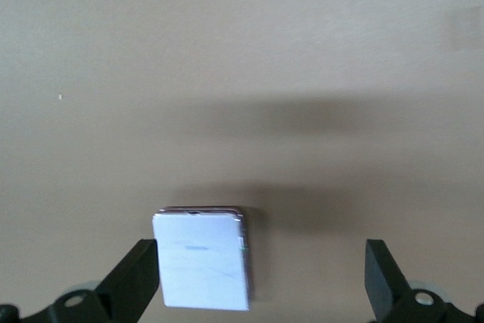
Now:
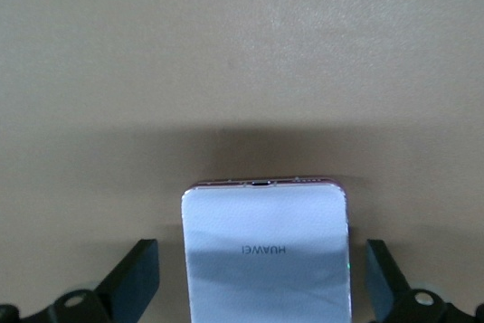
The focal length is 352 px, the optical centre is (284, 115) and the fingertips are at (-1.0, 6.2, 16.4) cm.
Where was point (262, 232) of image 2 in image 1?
[195, 239]
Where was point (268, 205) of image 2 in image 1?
[197, 225]
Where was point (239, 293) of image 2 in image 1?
[185, 271]
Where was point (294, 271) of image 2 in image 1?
[212, 260]
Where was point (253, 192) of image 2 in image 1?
[190, 217]
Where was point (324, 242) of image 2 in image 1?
[227, 245]
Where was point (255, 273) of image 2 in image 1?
[193, 260]
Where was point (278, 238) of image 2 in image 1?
[203, 242]
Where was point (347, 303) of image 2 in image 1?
[241, 278]
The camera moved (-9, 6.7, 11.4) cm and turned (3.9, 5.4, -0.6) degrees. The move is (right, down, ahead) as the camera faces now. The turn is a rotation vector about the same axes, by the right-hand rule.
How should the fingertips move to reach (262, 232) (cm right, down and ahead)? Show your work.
Same point in image 1: (195, 239)
Lens distortion: small
Without the rotation = (195, 239) rotated by (-3.9, -5.4, 0.6) degrees = (154, 270)
Shift in x = 154 - 262 = -108 px
Pixels from centre = 154 - 284 = -130 px
Depth = (focal length × move right - pixels from centre × move ahead) / shift = (352 × (-9) - (-130) × 11.4) / (-108) = (-3168 - (-1482)) / (-108) = -1686 / (-108) = 15.6 cm
Right of the camera = (x - centre x) × depth / focal length = (262 - 284) × 15.6 / 352 = -1.0 cm
Down from the camera = (y - centre y) × depth / focal length = (232 - 115) × 15.6 / 352 = 5.2 cm
From the fingertips = (right, down, depth) - fingertips = (-1.0, 5.2, 15.6) - (-1.0, 6.2, 16.4) = (0.0, -1.0, -0.8) cm
Would closing now pinch that exact spot? maybe
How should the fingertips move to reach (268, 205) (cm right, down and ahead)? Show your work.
Same point in image 1: (197, 225)
Lens distortion: small
Without the rotation = (197, 225) rotated by (-3.9, -5.4, 0.6) degrees = (157, 254)
Shift in x = 157 - 268 = -111 px
Pixels from centre = 157 - 284 = -127 px
Depth = (focal length × move right - pixels from centre × move ahead) / shift = (352 × (-9) - (-127) × 11.4) / (-111) = (-3168 - (-1447.8)) / (-111) = -1720.2 / (-111) = 15.5 cm
Right of the camera = (x - centre x) × depth / focal length = (268 - 284) × 15.5 / 352 = -0.7 cm
Down from the camera = (y - centre y) × depth / focal length = (205 - 115) × 15.5 / 352 = 4.0 cm
From the fingertips = (right, down, depth) - fingertips = (-0.7, 4.0, 15.5) - (-1.0, 6.2, 16.4) = (0.3, -2.2, -0.9) cm
Would closing now pinch that exact spot? no
